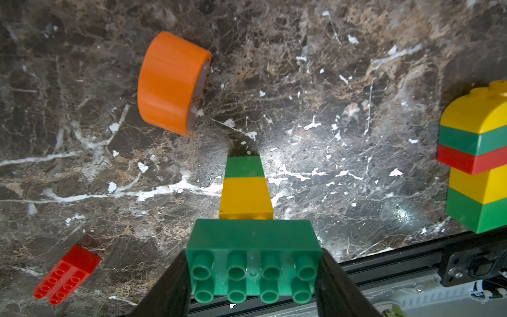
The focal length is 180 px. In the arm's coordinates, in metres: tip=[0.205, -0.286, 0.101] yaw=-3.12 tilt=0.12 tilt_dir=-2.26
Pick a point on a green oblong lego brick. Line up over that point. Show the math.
Green oblong lego brick: at (254, 247)
Where the gripper would land: (251, 259)
Offset right in the picture ≈ 0.001 m
Offset up in the picture ≈ 0.018 m
Picture right, in the arm's axes = (cos(yaw), sin(yaw)) = (cos(-3.12), sin(-3.12)) = (-1.000, -0.022)
Picture up, in the arm's axes = (-sin(yaw), cos(yaw)) = (0.022, -1.000)
Move = offset right * picture right + offset up * picture up = 0.001 * (-1.000, -0.022) + 0.018 * (0.022, -1.000) = (-0.001, -0.018) m
New position = tip + move = (0.205, -0.286) + (-0.001, -0.018) = (0.204, -0.304) m
Length of the move = sqrt((-0.001)^2 + (-0.018)^2) = 0.018 m
Lined up before moving (within 0.02 m)? 0.018 < 0.02, so yes
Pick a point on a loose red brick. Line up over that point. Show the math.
Loose red brick: at (67, 274)
Where the gripper would land: (251, 259)
Offset right in the picture ≈ -0.191 m
Offset up in the picture ≈ -0.093 m
Picture right, in the arm's axes = (cos(yaw), sin(yaw)) = (cos(-3.12), sin(-3.12)) = (-1.000, -0.022)
Picture up, in the arm's axes = (-sin(yaw), cos(yaw)) = (0.022, -1.000)
Move = offset right * picture right + offset up * picture up = -0.191 * (-1.000, -0.022) + (-0.093) * (0.022, -1.000) = (0.189, 0.097) m
New position = tip + move = (0.205, -0.286) + (0.189, 0.097) = (0.394, -0.189) m
Length of the move = sqrt(0.189^2 + 0.097^2) = 0.212 m
Lined up before moving (within 0.02 m)? 0.212 >= 0.02, so no
